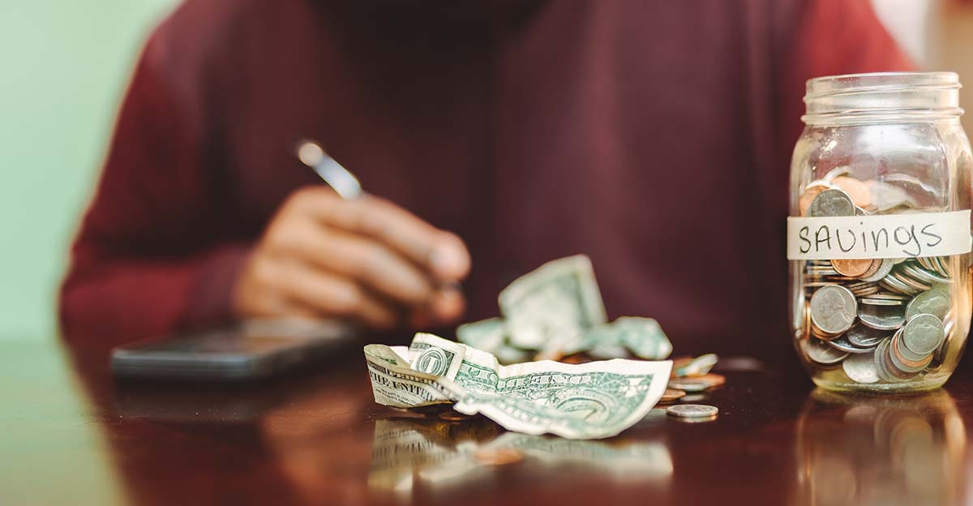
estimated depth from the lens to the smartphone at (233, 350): 0.712 m.
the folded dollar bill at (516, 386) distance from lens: 0.583 m.
